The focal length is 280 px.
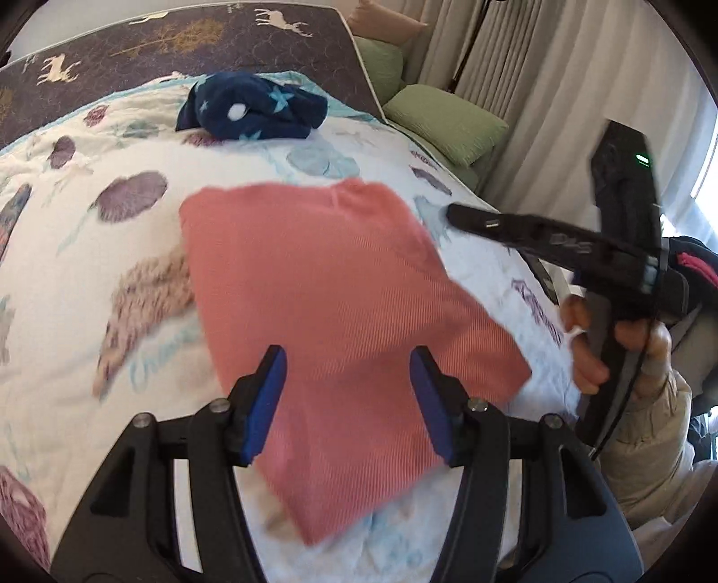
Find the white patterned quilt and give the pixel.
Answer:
(89, 268)

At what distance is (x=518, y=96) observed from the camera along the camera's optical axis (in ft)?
2.57

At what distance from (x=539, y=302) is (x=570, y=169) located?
0.88m

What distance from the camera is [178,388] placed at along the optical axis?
138 mm

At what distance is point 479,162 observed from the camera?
1.03 metres

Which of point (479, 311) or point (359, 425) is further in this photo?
point (479, 311)

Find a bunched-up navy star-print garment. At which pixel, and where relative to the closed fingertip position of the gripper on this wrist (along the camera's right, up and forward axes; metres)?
(250, 109), offset (-0.148, 0.300, 0.212)

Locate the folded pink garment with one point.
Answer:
(333,305)

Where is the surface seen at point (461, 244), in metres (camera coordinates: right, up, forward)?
(0.137, 0.048, 0.315)

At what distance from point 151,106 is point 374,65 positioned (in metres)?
0.97

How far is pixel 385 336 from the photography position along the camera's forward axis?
0.505 ft

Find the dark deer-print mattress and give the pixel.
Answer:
(180, 41)

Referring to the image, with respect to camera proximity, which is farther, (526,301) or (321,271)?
(526,301)

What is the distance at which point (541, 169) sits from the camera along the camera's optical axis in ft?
2.83

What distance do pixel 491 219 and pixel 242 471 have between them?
0.681 ft

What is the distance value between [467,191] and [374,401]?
0.70 metres

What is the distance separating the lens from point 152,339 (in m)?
0.15

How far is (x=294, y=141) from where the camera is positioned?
1.346 feet

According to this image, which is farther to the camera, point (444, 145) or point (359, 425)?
point (444, 145)

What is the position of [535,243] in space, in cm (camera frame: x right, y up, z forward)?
(10.1, 2.2, 12.4)

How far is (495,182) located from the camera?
107.2 cm
